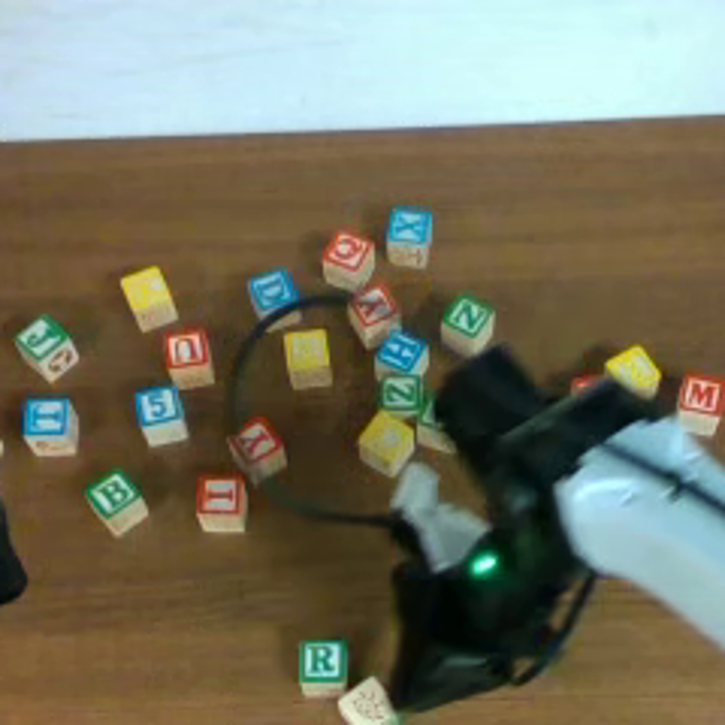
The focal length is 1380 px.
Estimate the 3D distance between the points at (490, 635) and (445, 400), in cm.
13.4
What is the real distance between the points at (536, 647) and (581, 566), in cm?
8.0
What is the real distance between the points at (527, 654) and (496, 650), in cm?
2.3
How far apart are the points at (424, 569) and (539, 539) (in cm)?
11.5
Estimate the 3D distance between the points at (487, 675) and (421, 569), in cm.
7.2
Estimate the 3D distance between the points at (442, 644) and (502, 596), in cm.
4.3
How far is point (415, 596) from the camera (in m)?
0.770
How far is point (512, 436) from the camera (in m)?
0.675
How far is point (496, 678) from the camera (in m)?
0.798
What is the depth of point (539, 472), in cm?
66.7
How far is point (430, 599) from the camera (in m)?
0.774
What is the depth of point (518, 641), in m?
0.785
